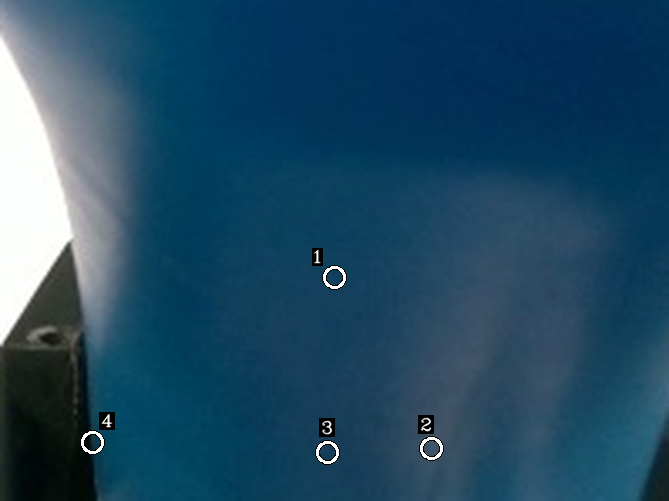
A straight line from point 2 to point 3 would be 0.8 centimeters long.
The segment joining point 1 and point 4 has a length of 4.0 centimeters.
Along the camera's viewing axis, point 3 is 6.0 centimeters out.
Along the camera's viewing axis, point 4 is 7.5 centimeters out.
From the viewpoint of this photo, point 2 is 5.9 centimeters away.
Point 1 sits 5.1 centimeters from the camera.
